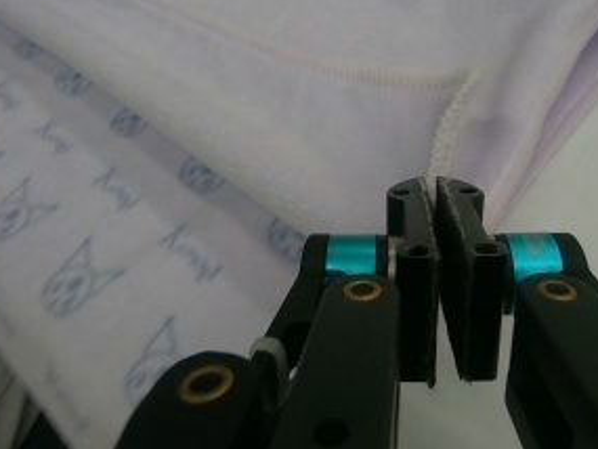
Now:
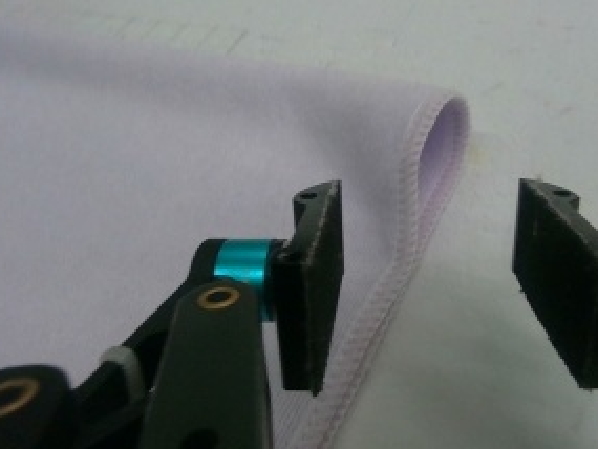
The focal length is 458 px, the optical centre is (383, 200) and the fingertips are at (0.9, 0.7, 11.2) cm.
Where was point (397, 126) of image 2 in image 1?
[553, 30]
